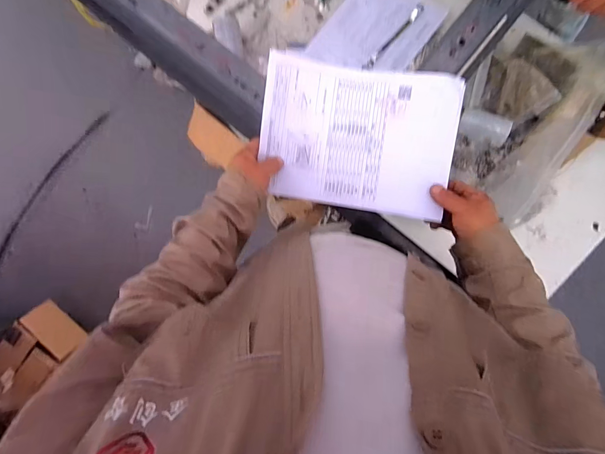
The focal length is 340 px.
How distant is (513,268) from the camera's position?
435mm

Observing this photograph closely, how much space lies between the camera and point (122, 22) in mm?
638

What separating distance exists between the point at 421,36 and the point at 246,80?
1.488ft

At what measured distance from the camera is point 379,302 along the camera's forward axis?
341 millimetres

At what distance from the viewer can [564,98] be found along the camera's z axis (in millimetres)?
697

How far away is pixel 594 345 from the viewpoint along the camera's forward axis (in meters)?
1.569

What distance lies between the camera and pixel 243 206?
476 mm

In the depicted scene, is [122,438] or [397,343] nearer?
[122,438]

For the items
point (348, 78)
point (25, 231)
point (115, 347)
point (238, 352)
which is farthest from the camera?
point (25, 231)

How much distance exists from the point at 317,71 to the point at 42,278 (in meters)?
1.807

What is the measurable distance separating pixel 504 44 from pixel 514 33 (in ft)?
0.085

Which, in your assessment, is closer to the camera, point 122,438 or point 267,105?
point 122,438

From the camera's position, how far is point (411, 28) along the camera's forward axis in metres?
0.775

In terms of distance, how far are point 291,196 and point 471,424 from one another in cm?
40.5

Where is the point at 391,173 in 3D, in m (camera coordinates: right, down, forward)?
(0.139, -0.084, 0.528)

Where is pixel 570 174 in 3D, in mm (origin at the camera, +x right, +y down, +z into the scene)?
(600, -117, 751)

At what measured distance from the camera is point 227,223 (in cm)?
46.8

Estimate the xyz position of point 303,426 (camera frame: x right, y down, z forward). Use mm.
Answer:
(1, 128, 221)

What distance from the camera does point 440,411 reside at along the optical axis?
22.2 centimetres

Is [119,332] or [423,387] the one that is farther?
[119,332]

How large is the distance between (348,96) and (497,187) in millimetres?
414

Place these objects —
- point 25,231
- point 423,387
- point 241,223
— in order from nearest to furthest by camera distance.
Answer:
point 423,387 → point 241,223 → point 25,231

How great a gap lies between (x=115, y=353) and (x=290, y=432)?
0.553 feet
